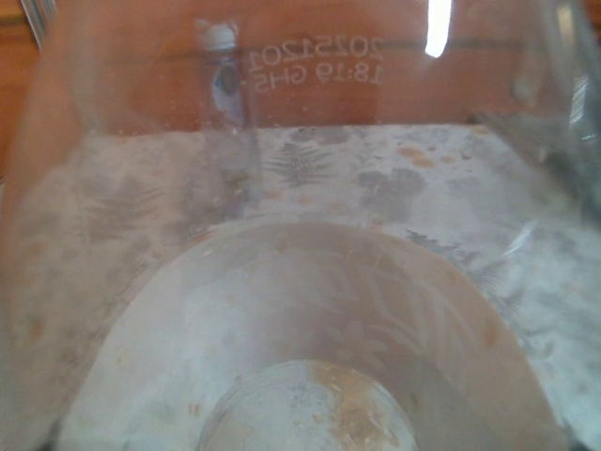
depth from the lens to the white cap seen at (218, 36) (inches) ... 23.1
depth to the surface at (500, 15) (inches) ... 23.0
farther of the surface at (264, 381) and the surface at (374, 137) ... surface at (374, 137)
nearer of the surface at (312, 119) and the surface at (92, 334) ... surface at (92, 334)
